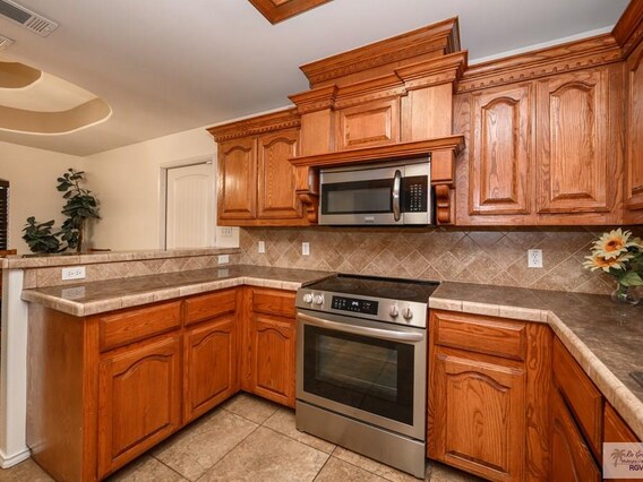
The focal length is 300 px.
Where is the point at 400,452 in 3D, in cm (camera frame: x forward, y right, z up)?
(157, 42, -112)

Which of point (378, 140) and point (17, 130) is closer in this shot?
point (378, 140)

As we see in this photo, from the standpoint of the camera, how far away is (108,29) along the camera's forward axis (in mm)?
1755

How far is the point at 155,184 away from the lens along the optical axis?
3761mm

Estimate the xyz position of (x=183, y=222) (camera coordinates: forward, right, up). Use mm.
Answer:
(3545, -1642, 225)

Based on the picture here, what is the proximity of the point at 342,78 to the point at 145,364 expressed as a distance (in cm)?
212

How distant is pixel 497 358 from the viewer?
1420 millimetres

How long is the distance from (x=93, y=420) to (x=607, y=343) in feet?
6.90

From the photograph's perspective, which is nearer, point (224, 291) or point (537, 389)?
point (537, 389)

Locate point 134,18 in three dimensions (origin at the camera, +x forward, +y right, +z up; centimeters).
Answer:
(166, -104, 124)

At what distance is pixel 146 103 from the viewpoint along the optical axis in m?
2.75

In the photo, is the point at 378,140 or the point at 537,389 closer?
the point at 537,389

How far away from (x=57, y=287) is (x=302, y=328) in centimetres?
141

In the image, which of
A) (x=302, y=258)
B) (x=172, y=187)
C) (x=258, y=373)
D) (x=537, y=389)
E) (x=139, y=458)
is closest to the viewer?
(x=537, y=389)

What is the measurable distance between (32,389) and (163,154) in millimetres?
2840

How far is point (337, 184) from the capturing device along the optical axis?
6.69 ft

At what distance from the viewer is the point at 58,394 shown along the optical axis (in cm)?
147

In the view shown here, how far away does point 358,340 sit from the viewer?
66.0 inches

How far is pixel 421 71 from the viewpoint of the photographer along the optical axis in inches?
66.8

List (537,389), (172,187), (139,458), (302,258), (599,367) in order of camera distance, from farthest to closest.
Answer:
(172,187), (302,258), (139,458), (537,389), (599,367)

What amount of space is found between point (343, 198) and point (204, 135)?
7.17ft

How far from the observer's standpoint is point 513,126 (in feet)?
5.40

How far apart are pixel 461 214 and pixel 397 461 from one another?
1.42 m
